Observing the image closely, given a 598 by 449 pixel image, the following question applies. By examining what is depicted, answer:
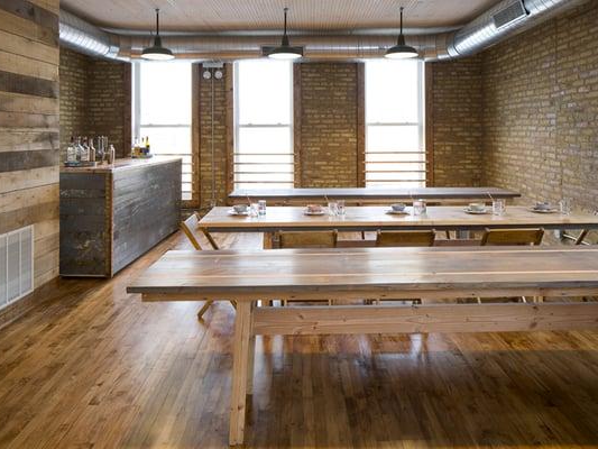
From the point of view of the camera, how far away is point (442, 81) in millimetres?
10689

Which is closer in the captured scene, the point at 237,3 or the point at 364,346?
the point at 364,346

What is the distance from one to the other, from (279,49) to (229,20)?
6.92ft

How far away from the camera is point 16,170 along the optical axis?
4.73 meters

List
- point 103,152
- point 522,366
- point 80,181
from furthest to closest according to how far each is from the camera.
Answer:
point 103,152
point 80,181
point 522,366

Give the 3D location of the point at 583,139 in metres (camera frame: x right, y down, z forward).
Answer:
(3.23, -0.96, 6.87)

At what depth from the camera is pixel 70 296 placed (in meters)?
5.67

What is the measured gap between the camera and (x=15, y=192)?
4722 millimetres

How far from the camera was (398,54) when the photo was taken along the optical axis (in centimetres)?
716

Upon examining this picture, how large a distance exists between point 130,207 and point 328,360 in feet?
12.4

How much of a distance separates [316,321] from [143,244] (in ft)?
16.5

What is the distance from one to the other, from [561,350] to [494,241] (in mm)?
863

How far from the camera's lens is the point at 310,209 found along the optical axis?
5.38m

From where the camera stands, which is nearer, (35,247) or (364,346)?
(364,346)

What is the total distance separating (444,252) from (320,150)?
7.60 m

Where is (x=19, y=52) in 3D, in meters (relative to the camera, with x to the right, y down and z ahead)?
(-2.16, -1.33, 4.74)

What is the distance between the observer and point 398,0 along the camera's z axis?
25.1ft

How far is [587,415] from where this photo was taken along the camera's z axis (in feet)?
10.1

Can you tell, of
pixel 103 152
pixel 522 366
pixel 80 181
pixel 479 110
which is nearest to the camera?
pixel 522 366

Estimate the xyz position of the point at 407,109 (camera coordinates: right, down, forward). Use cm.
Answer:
(195, -206, 1092)

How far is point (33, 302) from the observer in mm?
5235

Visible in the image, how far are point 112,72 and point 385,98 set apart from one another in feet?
15.8

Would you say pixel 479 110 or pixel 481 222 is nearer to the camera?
pixel 481 222
